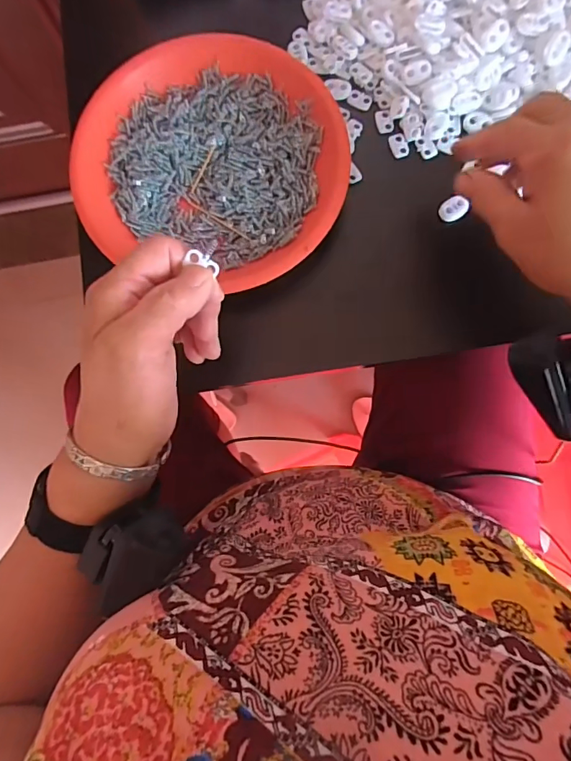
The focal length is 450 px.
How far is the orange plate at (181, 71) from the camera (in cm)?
32.9
